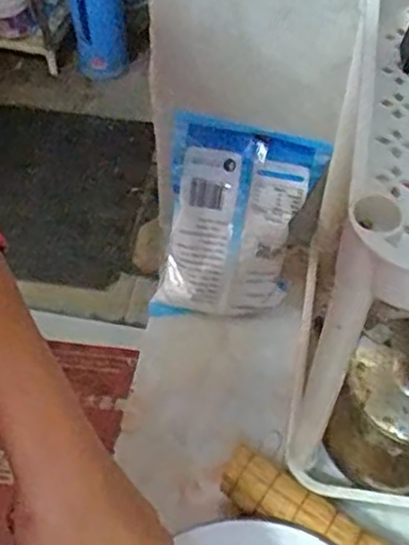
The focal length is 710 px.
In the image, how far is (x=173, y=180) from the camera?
1.785 feet

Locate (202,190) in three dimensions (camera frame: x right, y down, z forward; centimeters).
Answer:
(-0.2, -6.4, 55.2)

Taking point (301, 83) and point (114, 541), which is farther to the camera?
point (301, 83)

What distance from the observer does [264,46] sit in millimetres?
461

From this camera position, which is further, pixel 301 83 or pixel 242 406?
pixel 242 406

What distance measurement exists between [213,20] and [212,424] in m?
0.29

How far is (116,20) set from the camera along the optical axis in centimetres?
173.7

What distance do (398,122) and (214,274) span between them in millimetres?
241

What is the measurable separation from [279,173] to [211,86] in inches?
3.38

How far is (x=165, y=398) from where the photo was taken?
55.3 centimetres

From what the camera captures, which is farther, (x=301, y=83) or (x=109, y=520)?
(x=301, y=83)

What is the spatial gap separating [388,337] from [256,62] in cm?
20.1

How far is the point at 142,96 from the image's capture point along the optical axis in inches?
70.60

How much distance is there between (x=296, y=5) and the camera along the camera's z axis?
1.438 ft

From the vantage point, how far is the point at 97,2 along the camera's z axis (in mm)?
1718

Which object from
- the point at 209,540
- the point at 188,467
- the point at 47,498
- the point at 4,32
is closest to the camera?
the point at 47,498

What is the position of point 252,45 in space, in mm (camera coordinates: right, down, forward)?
(32, -150, 461)

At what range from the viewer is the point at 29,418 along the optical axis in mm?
319

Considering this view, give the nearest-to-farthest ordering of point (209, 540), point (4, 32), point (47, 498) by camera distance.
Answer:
1. point (47, 498)
2. point (209, 540)
3. point (4, 32)

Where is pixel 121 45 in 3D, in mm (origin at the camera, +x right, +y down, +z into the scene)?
(-210, -571, 1761)

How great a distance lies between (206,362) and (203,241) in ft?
0.32

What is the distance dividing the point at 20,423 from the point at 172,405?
0.24m

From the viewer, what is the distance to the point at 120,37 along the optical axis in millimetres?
1761
